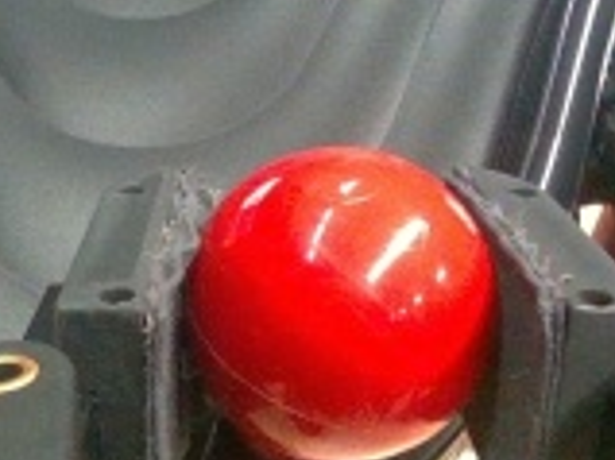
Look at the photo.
From where the picture was taken, the red ball at (342, 303) is about eight centimetres away.
Point (566, 442) lies at roughly eight centimetres from the camera.
Point (454, 253) is at a depth of nine centimetres.
The distance between the lens and point (566, 330) is eight centimetres.
Point (574, 307) appears at a camera distance of eight centimetres.
In camera coordinates, point (264, 423) has a depth of eight centimetres.
From the viewpoint of this photo, point (276, 434) is eight centimetres away.
